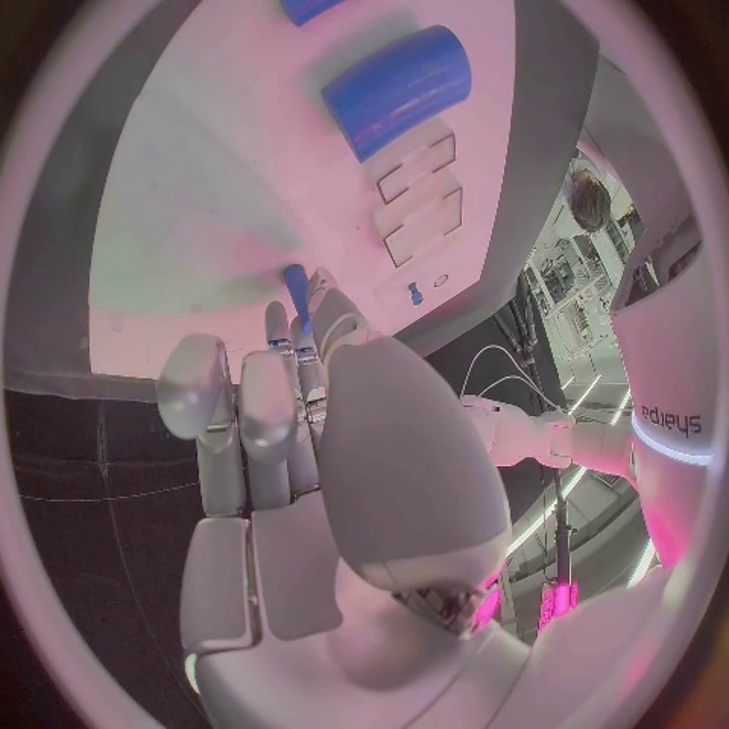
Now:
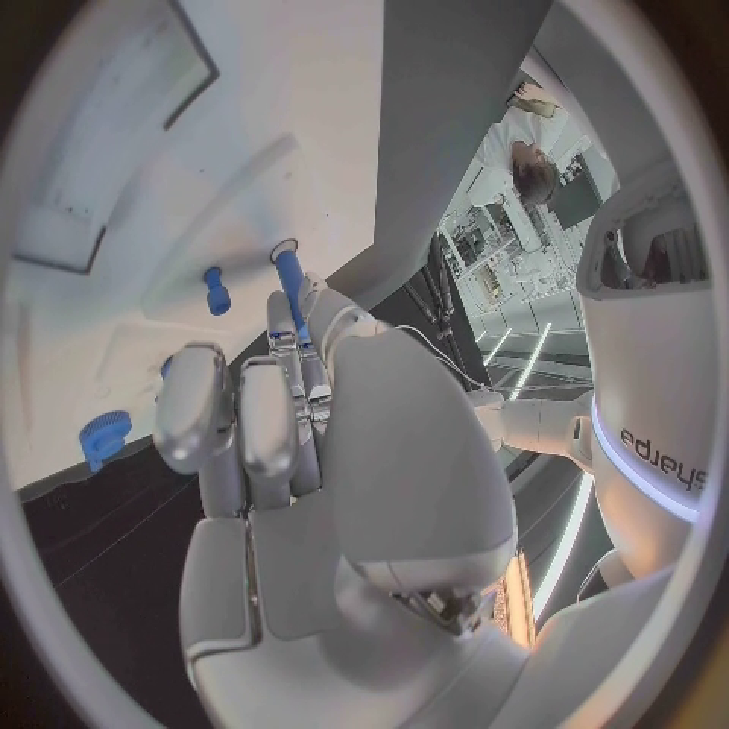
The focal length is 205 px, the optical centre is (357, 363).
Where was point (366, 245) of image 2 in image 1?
[474, 279]
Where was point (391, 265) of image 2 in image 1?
[487, 295]
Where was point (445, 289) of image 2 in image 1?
[530, 321]
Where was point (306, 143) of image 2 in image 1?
[462, 233]
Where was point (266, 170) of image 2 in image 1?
[446, 243]
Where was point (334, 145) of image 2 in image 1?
[472, 233]
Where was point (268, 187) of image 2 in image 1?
[444, 250]
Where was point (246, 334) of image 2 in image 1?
[396, 327]
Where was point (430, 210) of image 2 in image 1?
[516, 257]
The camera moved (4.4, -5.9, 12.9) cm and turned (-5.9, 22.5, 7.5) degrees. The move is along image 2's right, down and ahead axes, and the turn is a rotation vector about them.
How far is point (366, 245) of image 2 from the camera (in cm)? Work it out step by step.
Match in image 1: (474, 279)
Lens distortion: too large to triangulate
Estimated depth ≈ 22.5 cm
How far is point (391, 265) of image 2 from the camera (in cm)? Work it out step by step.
Match in image 1: (487, 295)
Lens distortion: too large to triangulate
Estimated depth ≈ 36.4 cm
